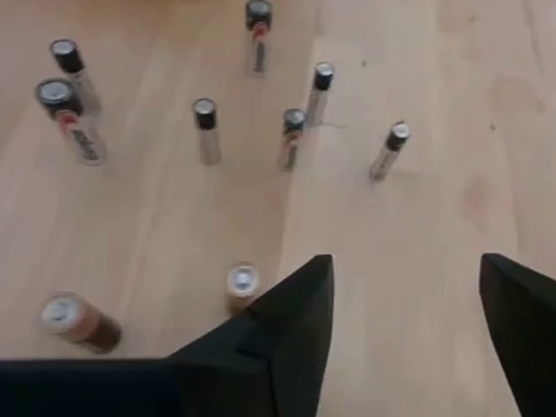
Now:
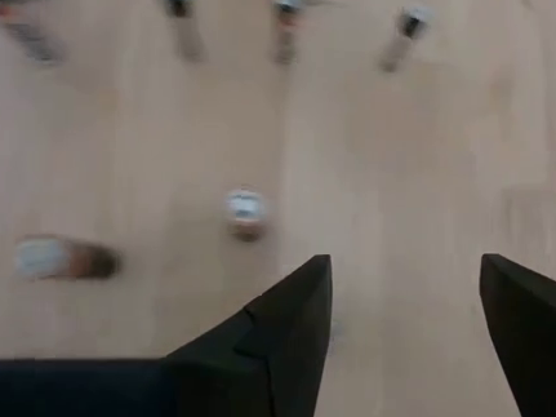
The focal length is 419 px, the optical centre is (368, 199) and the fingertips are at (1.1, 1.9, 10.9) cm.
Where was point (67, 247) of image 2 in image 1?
[85, 308]
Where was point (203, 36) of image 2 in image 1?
[221, 146]
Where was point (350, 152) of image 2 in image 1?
[340, 245]
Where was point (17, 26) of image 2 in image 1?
[79, 131]
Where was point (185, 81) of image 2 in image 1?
[204, 182]
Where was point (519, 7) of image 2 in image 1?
[488, 131]
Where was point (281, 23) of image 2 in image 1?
[288, 138]
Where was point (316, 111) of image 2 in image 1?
[312, 210]
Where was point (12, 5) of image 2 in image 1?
[73, 116]
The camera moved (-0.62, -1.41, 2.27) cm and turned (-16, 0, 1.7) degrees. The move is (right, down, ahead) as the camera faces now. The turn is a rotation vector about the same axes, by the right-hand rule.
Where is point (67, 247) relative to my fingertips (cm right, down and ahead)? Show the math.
In image 1: (85, 308)
Lens distortion: small
With the camera's turn undone = (85, 308) rotated by (16, 0, -1.7) degrees = (96, 197)
Parallax in y = 197 - 247 = -50 px
Pixels from centre = 197 - 199 = -2 px
Depth = (focal length * move down - pixels from centre * move ahead) / parallax = (419 * (-1.41) - (-2) * 2.27) / (-50) = (-590.79 - (-4.54)) / (-50) = -586.25 / (-50) = 11.7 cm
Right of the camera = (x - centre x) * depth / focal length = (67 - 368) * 11.7 / 419 = -8.4 cm
Down from the camera = (y - centre y) * depth / focal length = (247 - 199) * 11.7 / 419 = 1.3 cm
Offset = (right, down, depth) - fingertips = (-8.4, 1.3, 11.7) - (1.1, 1.9, 10.9) = (-9.5, -0.6, 0.8) cm
Between the fingers? no
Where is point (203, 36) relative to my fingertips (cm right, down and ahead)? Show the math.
In image 1: (221, 146)
Lens distortion: small, but the parallax is too slight for a reliable depth
Depth by eye ~ 17.9 cm
Right of the camera = (x - centre x) * depth / focal length = (203 - 368) * 17.9 / 419 = -7.0 cm
Down from the camera = (y - centre y) * depth / focal length = (36 - 199) * 17.9 / 419 = -7.0 cm
Offset = (right, down, depth) - fingertips = (-7.0, -7.0, 17.9) - (1.1, 1.9, 10.9) = (-8.1, -8.9, 7.0) cm
Between the fingers? no
